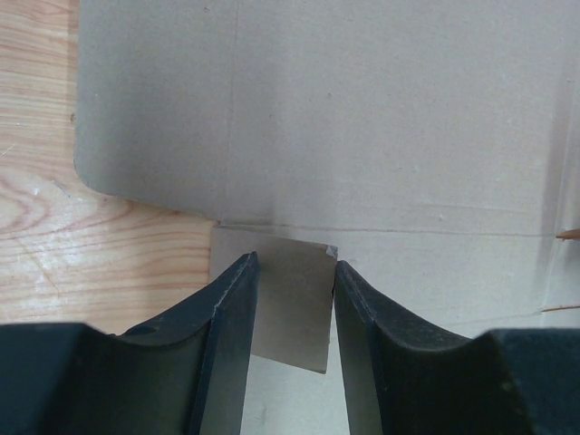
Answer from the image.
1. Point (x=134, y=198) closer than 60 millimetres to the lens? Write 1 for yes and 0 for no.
0
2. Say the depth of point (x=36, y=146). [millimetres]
Roughly 129 millimetres.
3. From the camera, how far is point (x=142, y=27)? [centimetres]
Roughly 13.9 centimetres.
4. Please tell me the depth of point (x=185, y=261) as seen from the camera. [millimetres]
Roughly 156 millimetres.
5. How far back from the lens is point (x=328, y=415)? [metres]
Roughly 0.196 metres.
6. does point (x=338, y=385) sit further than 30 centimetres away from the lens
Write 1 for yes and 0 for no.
0
